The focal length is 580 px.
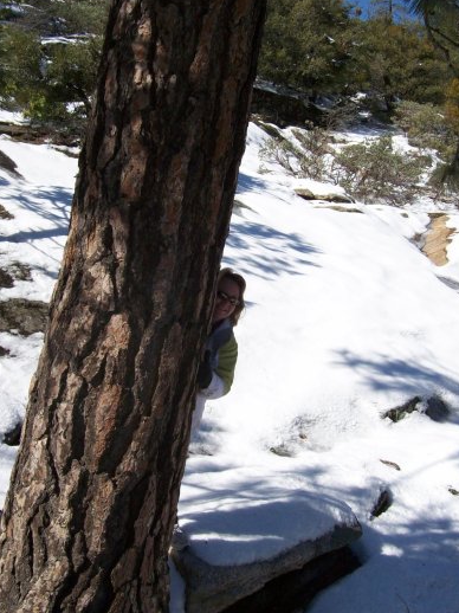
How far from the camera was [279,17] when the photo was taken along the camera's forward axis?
55.0ft

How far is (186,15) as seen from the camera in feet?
4.14

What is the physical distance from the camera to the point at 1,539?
1650mm

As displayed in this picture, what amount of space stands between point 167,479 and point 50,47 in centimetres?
991

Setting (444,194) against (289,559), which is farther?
(444,194)

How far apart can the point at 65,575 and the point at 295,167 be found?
36.1ft

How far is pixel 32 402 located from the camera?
155cm

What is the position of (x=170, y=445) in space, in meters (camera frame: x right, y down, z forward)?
(-0.16, 0.37, 1.54)

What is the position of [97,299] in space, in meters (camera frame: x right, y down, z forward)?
(-0.32, -0.02, 1.39)

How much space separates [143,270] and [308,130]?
48.8 feet

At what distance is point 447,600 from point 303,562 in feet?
2.20

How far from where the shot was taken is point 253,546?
224 cm

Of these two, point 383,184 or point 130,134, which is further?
point 383,184

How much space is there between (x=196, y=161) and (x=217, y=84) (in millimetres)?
181

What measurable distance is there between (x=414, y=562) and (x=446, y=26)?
9.16 feet

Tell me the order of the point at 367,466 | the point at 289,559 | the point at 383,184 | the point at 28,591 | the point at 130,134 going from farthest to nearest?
the point at 383,184 → the point at 367,466 → the point at 289,559 → the point at 28,591 → the point at 130,134

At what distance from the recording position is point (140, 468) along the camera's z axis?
1.49 metres

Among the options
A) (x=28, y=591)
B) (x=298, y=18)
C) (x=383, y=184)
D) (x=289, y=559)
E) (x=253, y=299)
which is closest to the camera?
(x=28, y=591)

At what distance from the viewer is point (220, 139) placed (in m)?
1.36

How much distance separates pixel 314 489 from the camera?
9.71ft

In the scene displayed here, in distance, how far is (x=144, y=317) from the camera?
1.40 meters

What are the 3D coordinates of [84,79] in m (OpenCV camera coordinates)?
(-2.23, -3.49, 8.78)

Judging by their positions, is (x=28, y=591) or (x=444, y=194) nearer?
(x=28, y=591)
